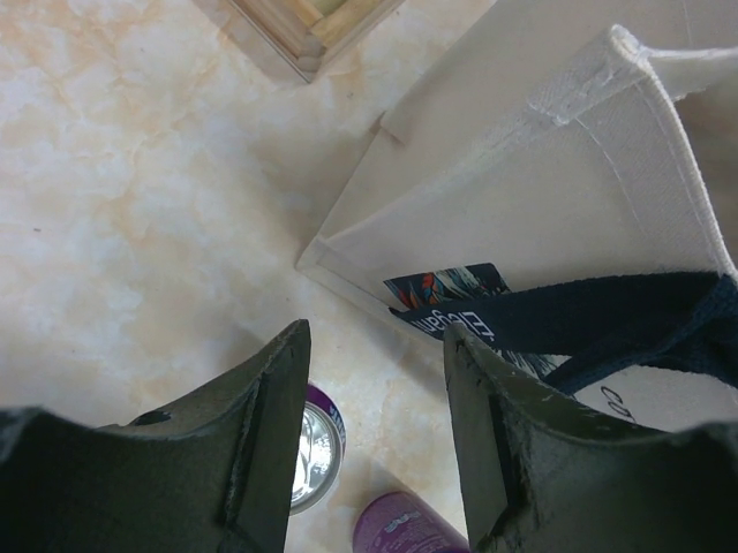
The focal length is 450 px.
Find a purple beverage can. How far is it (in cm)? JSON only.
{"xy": [321, 449], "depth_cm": 21.0}
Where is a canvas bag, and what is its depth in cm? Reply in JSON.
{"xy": [562, 152], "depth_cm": 12.3}
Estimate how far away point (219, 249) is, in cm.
31.0
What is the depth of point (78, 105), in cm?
28.9
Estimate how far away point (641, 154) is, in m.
0.10
